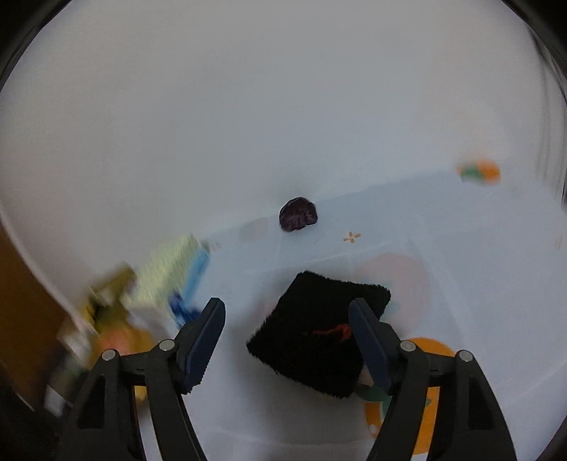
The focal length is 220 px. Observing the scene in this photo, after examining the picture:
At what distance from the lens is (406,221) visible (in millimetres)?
226

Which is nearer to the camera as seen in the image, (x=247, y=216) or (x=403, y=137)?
(x=403, y=137)

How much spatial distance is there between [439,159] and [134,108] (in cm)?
45.6

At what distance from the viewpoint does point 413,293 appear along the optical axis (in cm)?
16.3

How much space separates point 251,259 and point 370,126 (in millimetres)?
235

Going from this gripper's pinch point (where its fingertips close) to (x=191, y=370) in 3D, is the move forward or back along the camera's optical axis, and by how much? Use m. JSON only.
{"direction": "back", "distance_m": 0.062}

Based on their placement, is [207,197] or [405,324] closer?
[405,324]

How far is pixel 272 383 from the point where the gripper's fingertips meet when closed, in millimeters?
83

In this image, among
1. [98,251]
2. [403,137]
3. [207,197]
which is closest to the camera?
[403,137]

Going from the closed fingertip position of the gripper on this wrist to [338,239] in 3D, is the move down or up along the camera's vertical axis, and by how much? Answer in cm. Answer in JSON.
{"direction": "up", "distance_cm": 4.2}

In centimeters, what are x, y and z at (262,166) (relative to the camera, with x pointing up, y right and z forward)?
(10.6, -3.0, 29.0)

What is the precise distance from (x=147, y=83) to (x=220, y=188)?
0.672 ft

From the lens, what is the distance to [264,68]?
196 millimetres

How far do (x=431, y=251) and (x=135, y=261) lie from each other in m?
0.595

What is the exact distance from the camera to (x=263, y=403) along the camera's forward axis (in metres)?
0.143

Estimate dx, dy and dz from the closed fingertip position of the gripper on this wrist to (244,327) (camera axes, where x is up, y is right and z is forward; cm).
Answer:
(-4.9, -4.2, 8.1)

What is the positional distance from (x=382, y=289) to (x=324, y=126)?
20.3 cm

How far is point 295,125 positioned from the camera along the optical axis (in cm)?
24.6

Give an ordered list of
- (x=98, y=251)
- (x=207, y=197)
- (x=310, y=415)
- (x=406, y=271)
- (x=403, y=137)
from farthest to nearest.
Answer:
(x=98, y=251), (x=207, y=197), (x=403, y=137), (x=406, y=271), (x=310, y=415)

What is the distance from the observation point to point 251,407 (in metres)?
0.143

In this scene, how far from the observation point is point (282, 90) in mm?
215

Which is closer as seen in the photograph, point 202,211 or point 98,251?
point 202,211

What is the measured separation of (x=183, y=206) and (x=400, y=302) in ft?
1.134

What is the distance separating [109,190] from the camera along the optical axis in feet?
1.055

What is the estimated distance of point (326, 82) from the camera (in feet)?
0.668

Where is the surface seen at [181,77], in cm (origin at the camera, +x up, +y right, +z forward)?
(21.3, -13.3, 19.8)

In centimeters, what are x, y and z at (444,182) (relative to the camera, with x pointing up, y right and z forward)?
(8.7, 22.7, 24.2)
